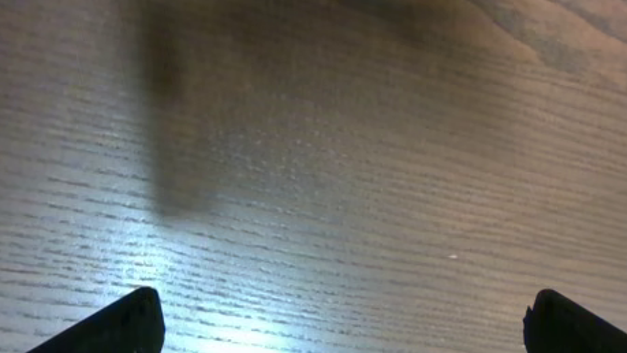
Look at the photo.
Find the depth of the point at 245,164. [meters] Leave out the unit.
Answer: 0.159
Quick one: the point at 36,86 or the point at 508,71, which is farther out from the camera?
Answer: point at 508,71
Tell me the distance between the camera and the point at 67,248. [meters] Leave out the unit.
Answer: 0.155
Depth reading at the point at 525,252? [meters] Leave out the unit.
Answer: 0.185
